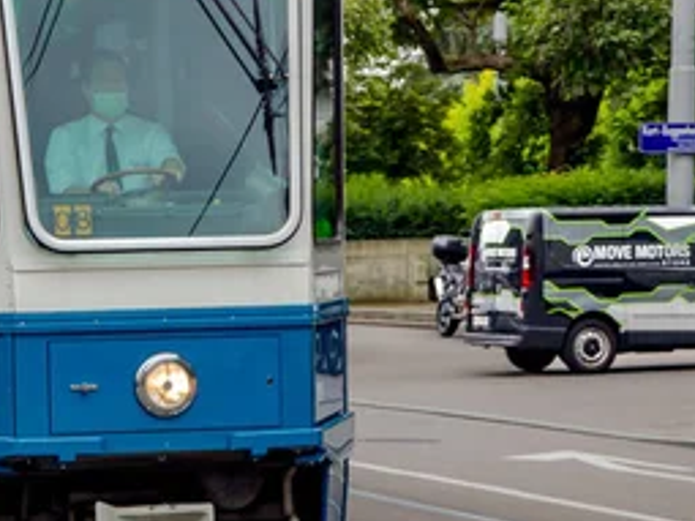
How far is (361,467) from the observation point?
55.9 feet

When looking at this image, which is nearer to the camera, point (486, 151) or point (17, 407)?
point (17, 407)

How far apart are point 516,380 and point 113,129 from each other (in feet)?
62.4

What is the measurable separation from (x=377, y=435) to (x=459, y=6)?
34.7m

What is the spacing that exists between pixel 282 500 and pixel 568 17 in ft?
123

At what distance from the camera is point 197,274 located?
880 cm

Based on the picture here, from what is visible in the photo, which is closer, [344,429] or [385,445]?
[344,429]

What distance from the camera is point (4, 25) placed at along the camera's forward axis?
8743mm

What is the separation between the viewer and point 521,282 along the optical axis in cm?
2789

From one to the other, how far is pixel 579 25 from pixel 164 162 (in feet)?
125

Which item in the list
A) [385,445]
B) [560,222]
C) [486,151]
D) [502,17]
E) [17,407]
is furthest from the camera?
[486,151]

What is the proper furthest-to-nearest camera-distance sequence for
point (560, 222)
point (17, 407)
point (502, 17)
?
point (502, 17) > point (560, 222) > point (17, 407)

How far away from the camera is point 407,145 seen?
5767 cm

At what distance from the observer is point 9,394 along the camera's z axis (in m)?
8.68

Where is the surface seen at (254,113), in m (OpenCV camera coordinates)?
(-0.33, -0.52, 8.91)

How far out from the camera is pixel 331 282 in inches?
370

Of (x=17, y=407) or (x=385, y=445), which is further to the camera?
(x=385, y=445)

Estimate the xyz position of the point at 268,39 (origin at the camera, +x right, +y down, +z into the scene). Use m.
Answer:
(-0.28, -0.79, 8.94)

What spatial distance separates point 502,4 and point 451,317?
52.2ft

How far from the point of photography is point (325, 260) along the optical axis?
9293 millimetres

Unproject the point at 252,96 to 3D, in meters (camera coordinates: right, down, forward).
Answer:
(-0.34, -0.58, 8.90)

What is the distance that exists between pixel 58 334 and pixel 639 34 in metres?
38.0

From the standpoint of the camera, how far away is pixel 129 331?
8738 mm
